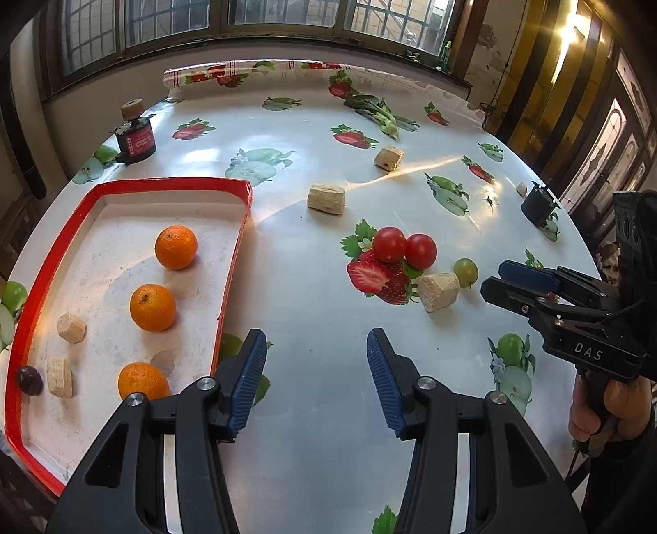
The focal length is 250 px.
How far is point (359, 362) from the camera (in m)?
0.171
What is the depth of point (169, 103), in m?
0.406
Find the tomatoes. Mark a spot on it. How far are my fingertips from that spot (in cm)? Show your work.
Where the fingertips would meet: pixel (315, 335), depth ≈ 13.1 cm
Tomatoes: pixel (421, 252), depth ≈ 21.1 cm
Forward = object depth − fingertip depth = 21.1 − 13.1 = 8.0 cm
Right of the fingertips ≈ 9.4 cm
Down from the fingertips ≈ -5.0 cm
Distance = √(forward² + right² + down²) = √(8.0² + 9.4² + (-5.0)²) = 13.3 cm
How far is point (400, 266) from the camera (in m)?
0.227
